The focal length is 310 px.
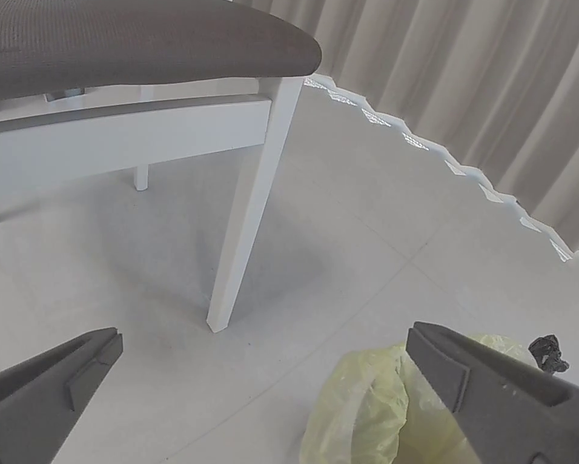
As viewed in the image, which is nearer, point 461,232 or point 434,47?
point 461,232

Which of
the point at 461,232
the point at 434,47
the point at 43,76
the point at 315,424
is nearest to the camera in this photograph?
the point at 43,76

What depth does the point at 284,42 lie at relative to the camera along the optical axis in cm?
19.3

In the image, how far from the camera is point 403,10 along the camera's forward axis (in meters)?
1.10

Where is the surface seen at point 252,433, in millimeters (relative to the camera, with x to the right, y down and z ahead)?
(-45, 284, 408)

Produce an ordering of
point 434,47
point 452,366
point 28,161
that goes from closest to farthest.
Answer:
point 452,366, point 28,161, point 434,47

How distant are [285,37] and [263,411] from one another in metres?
0.47

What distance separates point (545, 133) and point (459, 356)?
127.3cm

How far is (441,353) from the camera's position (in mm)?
81

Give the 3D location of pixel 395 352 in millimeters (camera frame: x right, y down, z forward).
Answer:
(99, 113, 285)

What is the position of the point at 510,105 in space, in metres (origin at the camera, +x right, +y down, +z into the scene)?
(0.846, -0.433, 0.987)

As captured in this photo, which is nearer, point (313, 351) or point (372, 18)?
point (313, 351)

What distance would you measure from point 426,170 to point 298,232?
68.5cm

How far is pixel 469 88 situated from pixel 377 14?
524 mm

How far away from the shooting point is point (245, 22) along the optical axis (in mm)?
186

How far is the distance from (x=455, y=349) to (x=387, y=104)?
1.44 meters

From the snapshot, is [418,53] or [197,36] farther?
[418,53]

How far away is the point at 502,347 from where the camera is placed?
1.010ft

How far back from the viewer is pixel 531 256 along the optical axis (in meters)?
0.92

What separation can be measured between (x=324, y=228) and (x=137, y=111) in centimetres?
60.1

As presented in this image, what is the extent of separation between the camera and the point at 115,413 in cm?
36.4

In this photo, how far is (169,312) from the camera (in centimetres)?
49.4

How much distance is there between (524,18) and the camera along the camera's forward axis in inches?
31.91
